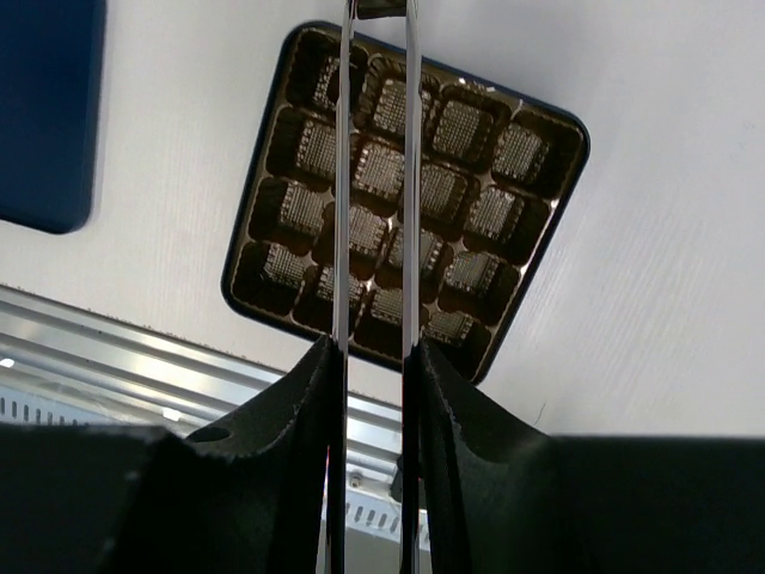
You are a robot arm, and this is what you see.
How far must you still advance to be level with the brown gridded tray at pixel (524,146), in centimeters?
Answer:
~18.5 centimeters
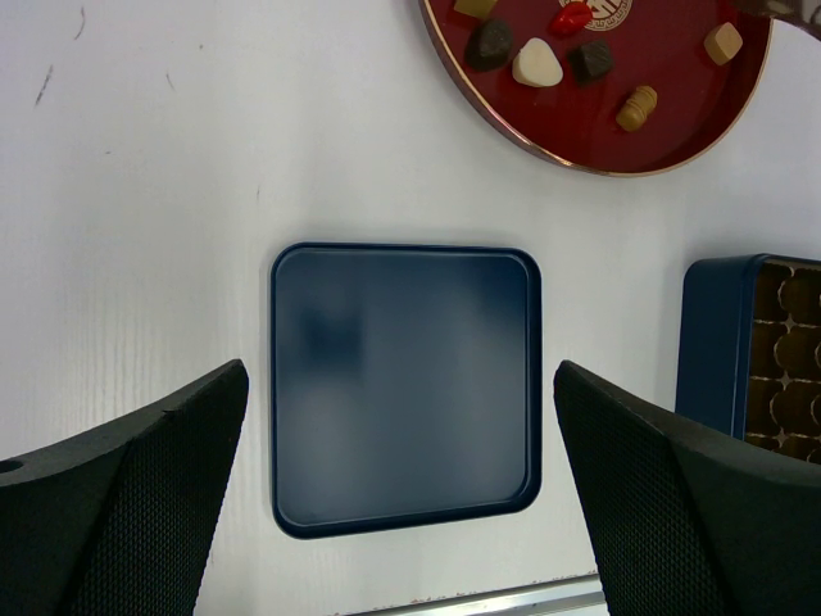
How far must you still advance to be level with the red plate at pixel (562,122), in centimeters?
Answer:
~25.8 centimeters
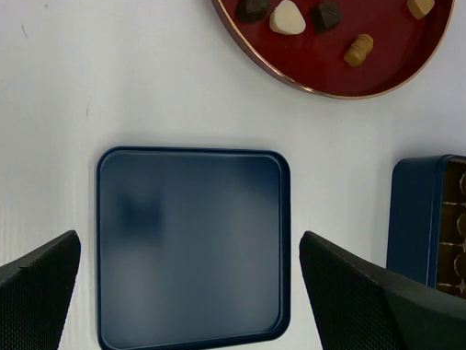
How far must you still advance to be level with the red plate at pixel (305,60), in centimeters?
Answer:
~25.8 centimeters
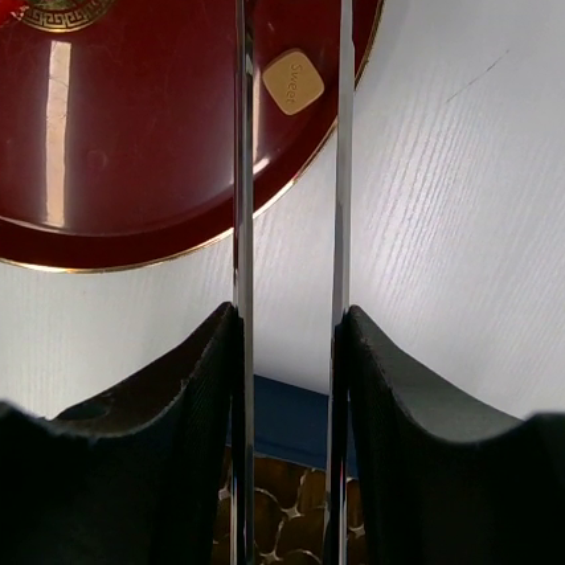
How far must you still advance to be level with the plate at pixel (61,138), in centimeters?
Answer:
~12.8 centimeters
